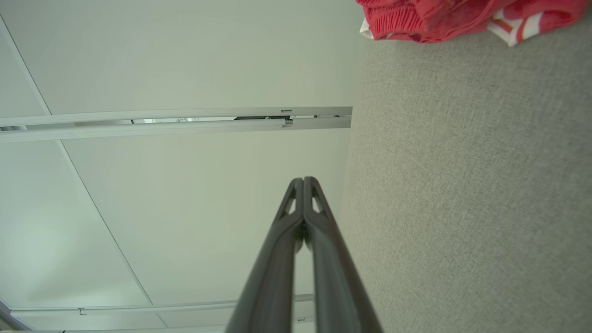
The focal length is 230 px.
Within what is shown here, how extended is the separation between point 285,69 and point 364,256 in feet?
1.700

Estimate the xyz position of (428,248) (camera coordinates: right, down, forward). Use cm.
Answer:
(13.1, 8.0, 21.8)

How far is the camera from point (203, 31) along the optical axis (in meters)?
0.573

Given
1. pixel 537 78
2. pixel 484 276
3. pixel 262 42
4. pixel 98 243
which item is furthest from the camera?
pixel 98 243

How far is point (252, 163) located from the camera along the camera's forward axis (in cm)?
76.7

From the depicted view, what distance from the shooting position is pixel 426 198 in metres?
0.220

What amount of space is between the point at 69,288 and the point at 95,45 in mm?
1039

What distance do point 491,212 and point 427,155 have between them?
7.9 cm

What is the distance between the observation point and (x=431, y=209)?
0.214 meters

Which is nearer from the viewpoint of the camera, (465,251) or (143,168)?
(465,251)

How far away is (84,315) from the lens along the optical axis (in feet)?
3.353

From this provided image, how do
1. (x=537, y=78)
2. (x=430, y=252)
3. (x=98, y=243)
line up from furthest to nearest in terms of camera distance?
(x=98, y=243) > (x=430, y=252) > (x=537, y=78)

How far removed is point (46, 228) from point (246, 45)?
3.217 feet

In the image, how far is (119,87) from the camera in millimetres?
623

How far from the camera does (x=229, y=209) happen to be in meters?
0.841

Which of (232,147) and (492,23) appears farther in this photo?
(232,147)

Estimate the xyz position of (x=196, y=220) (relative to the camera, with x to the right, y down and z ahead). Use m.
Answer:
(-0.367, 0.207, 0.849)

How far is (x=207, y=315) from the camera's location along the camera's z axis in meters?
1.083

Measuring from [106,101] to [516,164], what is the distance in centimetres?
86.3

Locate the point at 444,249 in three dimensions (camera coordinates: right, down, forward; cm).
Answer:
(13.3, 7.5, 19.9)

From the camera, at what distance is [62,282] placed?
92.0 cm

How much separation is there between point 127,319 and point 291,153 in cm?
114.8

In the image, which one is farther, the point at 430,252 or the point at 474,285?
the point at 430,252
